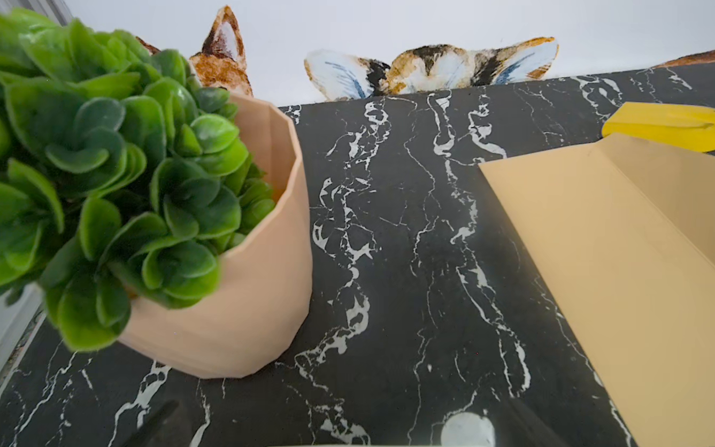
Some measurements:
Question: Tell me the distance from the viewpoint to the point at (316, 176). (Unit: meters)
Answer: 0.339 m

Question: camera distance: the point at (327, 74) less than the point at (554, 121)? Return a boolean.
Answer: False

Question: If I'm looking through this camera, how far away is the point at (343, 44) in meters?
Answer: 0.402 m

